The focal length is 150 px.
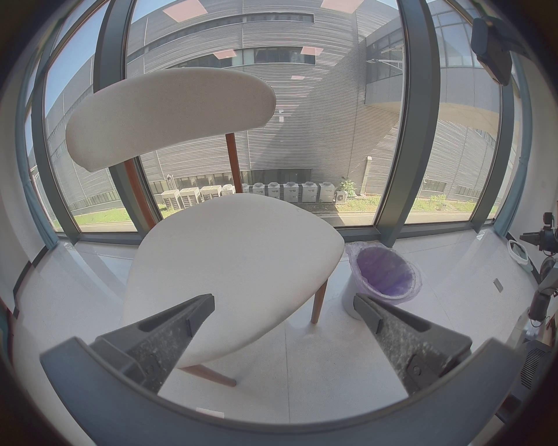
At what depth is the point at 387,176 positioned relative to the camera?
658 millimetres

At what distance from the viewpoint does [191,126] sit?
0.958ft

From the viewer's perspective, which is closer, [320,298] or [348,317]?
[320,298]

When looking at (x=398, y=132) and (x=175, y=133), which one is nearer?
(x=175, y=133)

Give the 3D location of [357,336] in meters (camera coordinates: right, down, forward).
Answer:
(0.291, 0.416, 0.436)

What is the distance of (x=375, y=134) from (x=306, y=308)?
0.83 m

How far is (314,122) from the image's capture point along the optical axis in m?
0.56

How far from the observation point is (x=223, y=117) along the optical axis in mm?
295

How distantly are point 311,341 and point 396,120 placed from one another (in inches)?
39.16

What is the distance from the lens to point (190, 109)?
0.850 feet

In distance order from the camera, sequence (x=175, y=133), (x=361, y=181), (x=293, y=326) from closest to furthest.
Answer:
(x=175, y=133)
(x=293, y=326)
(x=361, y=181)

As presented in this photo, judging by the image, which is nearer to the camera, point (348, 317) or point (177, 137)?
point (177, 137)

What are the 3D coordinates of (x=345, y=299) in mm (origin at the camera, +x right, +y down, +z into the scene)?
(260, 295, 518)

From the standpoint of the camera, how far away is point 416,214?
0.80 m

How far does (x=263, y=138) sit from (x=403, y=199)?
71.0cm

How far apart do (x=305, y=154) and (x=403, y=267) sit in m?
0.59

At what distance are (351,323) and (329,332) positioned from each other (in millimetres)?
95

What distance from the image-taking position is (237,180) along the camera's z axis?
46.1cm

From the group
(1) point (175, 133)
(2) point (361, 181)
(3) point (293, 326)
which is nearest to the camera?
(1) point (175, 133)

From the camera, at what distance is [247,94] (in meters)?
0.27

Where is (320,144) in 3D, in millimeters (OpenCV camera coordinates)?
(184, -347, 604)

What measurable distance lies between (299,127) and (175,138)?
477 mm

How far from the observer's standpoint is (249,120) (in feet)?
1.02
